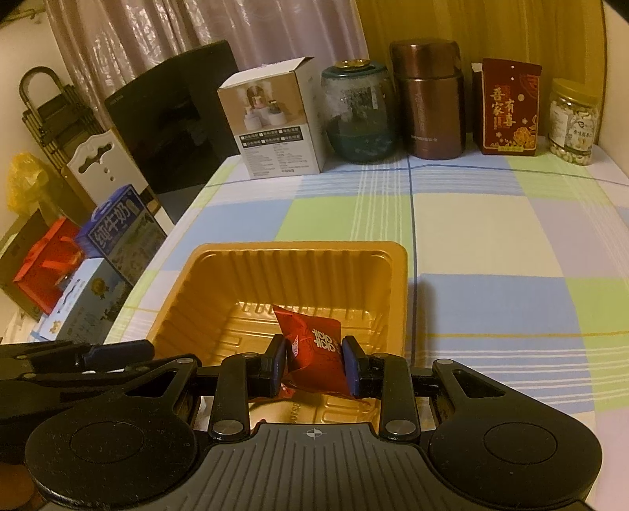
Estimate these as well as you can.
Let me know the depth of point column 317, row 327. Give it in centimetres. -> Seen from the camera, point column 317, row 327 lies at a depth of 14.4 cm.
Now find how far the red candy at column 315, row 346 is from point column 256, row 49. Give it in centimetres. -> The distance separating point column 256, row 49 and the red candy at column 315, row 346 is roughly 146.3 cm.
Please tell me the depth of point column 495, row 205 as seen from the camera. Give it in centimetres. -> The z-distance from the camera to point column 495, row 205 is 33.1 cm.
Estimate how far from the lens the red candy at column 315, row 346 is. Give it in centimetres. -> From where the picture was taken, the red candy at column 315, row 346 is about 13.2 cm away.
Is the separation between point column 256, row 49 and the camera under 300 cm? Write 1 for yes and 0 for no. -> 1
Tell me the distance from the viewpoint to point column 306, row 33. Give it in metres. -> Point column 306, row 33 appears at a camera distance of 0.998 m.
